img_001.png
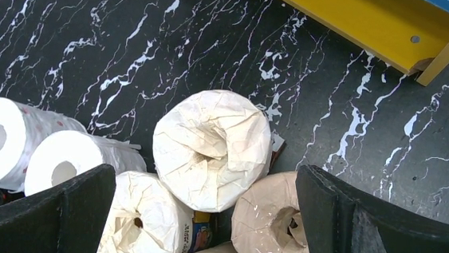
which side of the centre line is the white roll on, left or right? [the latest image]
left
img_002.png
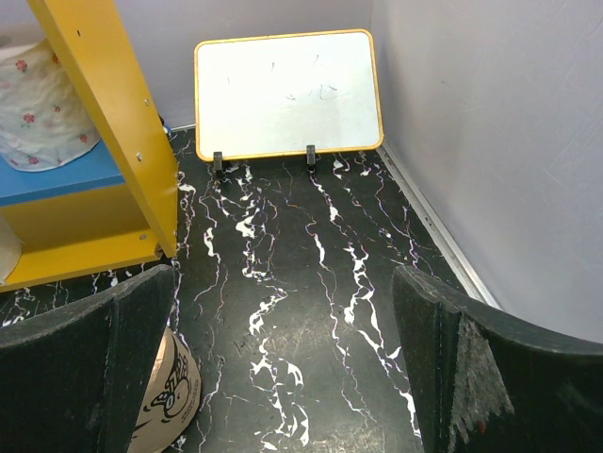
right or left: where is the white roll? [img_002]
left
